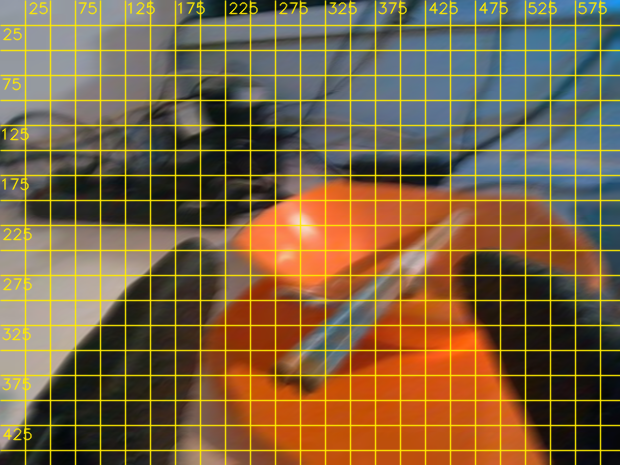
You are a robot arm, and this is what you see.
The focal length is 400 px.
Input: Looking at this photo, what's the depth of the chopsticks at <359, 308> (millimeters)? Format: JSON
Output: {"estimate_mm": 136}
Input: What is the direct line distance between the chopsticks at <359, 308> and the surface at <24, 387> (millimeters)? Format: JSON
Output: {"estimate_mm": 195}
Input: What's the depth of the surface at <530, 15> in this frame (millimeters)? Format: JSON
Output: {"estimate_mm": 434}
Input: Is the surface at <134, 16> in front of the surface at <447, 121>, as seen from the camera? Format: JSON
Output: {"estimate": false}
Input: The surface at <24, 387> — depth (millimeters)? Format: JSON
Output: {"estimate_mm": 209}
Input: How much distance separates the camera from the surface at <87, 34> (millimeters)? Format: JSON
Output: {"estimate_mm": 544}
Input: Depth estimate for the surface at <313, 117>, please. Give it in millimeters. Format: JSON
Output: {"estimate_mm": 608}
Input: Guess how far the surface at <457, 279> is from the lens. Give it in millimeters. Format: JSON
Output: {"estimate_mm": 106}
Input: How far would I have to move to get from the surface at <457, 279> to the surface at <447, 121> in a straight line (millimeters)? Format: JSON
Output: {"estimate_mm": 469}
